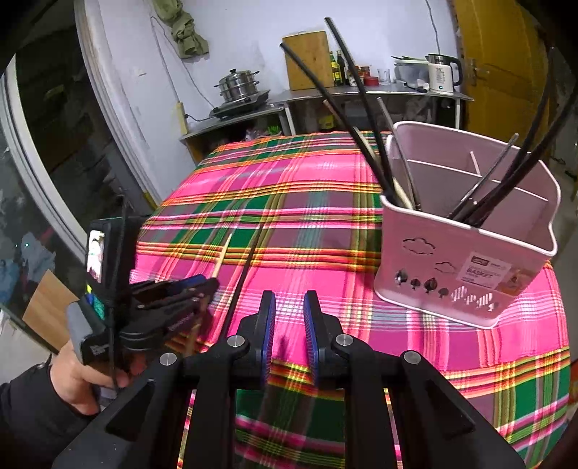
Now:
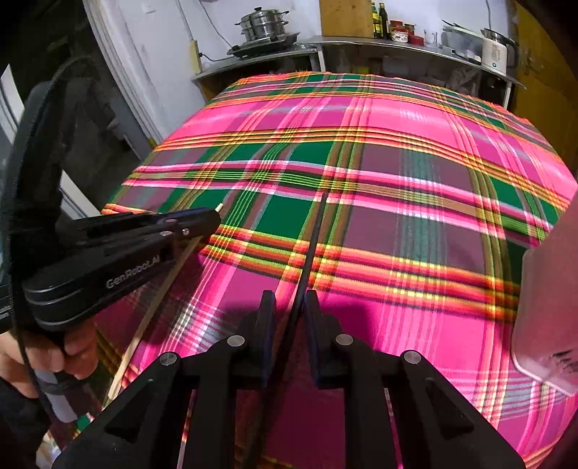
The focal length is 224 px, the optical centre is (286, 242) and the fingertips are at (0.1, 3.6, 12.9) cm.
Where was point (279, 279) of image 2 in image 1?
[236, 265]
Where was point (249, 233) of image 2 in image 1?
[223, 248]
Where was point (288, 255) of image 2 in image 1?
[241, 255]
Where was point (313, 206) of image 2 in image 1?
[255, 231]
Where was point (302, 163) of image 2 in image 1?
[252, 209]
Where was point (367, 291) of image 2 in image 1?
[276, 265]
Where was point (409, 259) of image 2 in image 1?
[300, 247]
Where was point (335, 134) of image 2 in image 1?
[273, 189]
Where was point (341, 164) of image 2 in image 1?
[272, 207]
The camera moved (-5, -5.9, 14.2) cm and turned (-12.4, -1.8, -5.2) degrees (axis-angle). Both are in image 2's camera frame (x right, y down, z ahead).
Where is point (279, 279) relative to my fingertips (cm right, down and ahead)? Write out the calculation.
Match in image 1: (236, 265)
Lens distortion: small
Without the rotation = (236, 265) rotated by (12.4, 1.8, 5.2) degrees = (244, 212)
Shift in y = 212 - 279 = -67 px
Pixels from centre = 212 - 242 = -30 px
Depth = (focal length * move down - pixels from centre * move ahead) / shift = (224 * (-5.9) - (-30) * 14.2) / (-67) = (-1321.6 - (-426)) / (-67) = -895.6 / (-67) = 13.4 cm
Right of the camera = (x - centre x) * depth / focal length = (279 - 286) * 13.4 / 224 = -0.4 cm
Down from the camera = (y - centre y) * depth / focal length = (279 - 242) * 13.4 / 224 = 2.2 cm
From the fingertips = (right, down, depth) - fingertips = (-0.4, 2.2, 13.4) - (0.1, 3.6, 12.9) = (-0.5, -1.4, 0.5) cm
Between the fingers? maybe
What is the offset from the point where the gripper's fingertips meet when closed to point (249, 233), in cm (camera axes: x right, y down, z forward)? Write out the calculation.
Match in image 1: (223, 248)
Lens distortion: small
Without the rotation = (223, 248) rotated by (12.4, 1.8, 5.2) degrees = (231, 194)
Shift in y = 194 - 233 = -39 px
Pixels from centre = 194 - 242 = -48 px
Depth = (focal length * move down - pixels from centre * move ahead) / shift = (224 * (-5.9) - (-48) * 14.2) / (-39) = (-1321.6 - (-681.6)) / (-39) = -640 / (-39) = 16.4 cm
Right of the camera = (x - centre x) * depth / focal length = (249 - 286) * 16.4 / 224 = -2.7 cm
Down from the camera = (y - centre y) * depth / focal length = (233 - 242) * 16.4 / 224 = -0.7 cm
From the fingertips = (right, down, depth) - fingertips = (-2.7, -0.7, 16.4) - (0.1, 3.6, 12.9) = (-2.8, -4.3, 3.5) cm
Between the fingers? no
